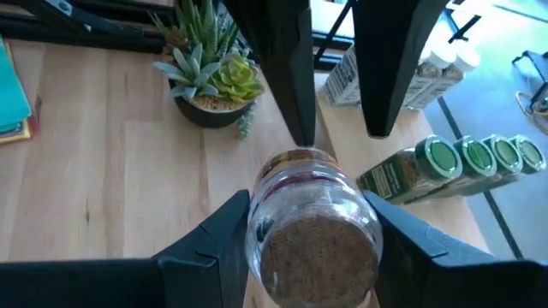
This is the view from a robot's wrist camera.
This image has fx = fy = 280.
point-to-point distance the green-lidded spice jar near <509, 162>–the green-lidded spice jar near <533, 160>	5 cm.
